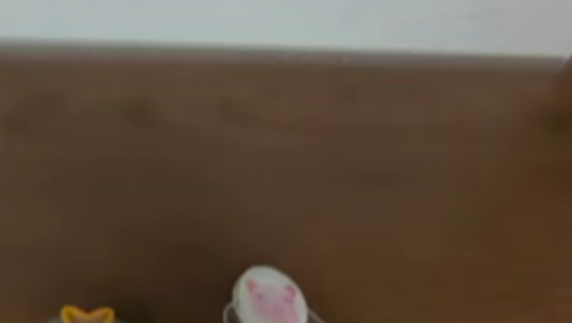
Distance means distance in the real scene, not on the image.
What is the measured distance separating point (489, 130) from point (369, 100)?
111mm

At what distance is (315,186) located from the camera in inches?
19.62

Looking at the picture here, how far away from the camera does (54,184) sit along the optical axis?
1.419ft

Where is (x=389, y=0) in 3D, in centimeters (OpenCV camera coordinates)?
(8.9, -14.0, 59.5)

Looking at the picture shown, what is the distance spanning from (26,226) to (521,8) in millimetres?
492

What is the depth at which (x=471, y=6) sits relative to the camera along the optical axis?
626 millimetres

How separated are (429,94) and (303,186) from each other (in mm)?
186

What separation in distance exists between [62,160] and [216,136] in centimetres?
12.0

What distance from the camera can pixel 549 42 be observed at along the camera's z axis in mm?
693

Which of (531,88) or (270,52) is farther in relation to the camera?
(531,88)

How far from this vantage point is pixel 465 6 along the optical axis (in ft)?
2.055

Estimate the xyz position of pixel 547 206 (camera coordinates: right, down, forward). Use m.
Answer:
(0.212, 0.038, 0.552)

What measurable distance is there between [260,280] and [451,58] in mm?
364

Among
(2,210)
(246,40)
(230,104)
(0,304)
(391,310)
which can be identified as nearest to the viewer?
(0,304)

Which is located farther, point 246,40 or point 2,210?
point 246,40

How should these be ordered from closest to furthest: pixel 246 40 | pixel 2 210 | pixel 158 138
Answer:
1. pixel 2 210
2. pixel 158 138
3. pixel 246 40

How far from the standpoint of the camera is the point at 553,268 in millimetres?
504

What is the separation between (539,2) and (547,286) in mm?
291

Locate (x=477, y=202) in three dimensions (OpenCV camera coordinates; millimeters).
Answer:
(151, 34, 533)

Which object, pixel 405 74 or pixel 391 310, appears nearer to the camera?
pixel 391 310

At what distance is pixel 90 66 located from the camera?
1.719 ft

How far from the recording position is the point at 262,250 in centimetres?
44.2

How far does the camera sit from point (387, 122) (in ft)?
1.878
